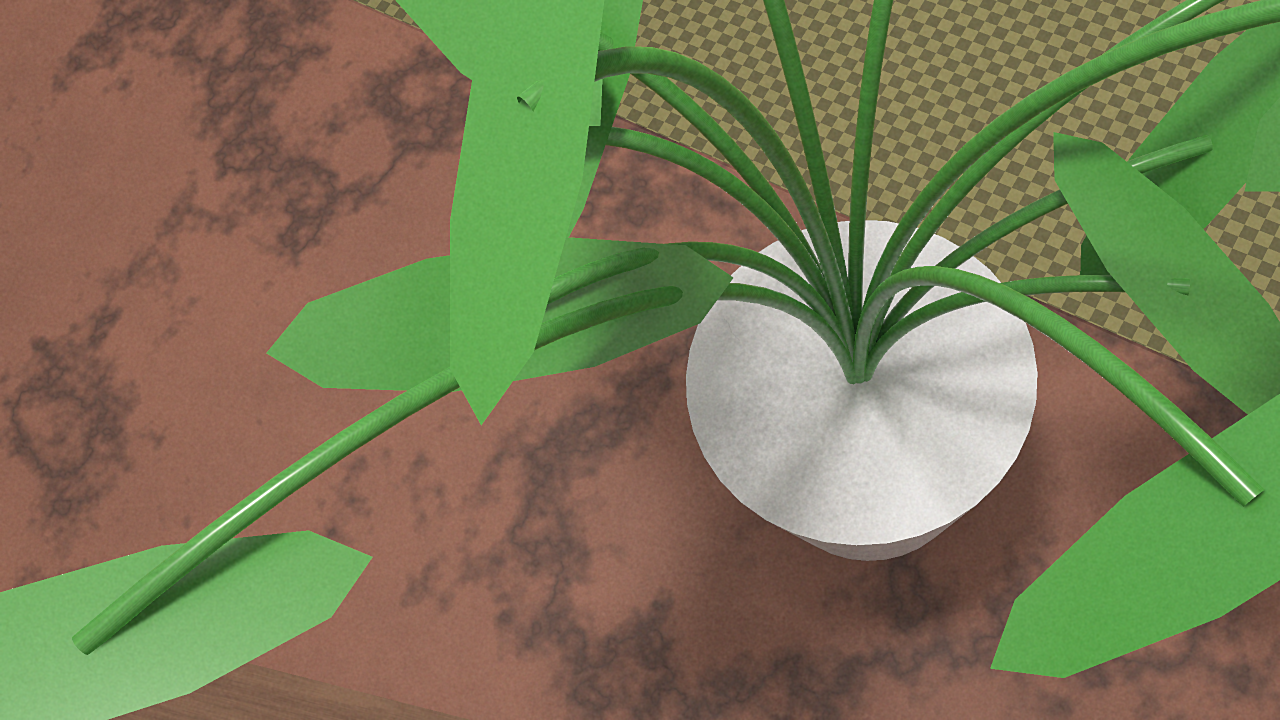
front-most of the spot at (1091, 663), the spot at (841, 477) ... the spot at (1091, 663)
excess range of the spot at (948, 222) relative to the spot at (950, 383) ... 84.5 centimetres
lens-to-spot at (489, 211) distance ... 17.5 centimetres
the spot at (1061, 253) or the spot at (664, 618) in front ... the spot at (664, 618)
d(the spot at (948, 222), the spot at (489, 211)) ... 109.6 centimetres
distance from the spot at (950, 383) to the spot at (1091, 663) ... 19.2 centimetres
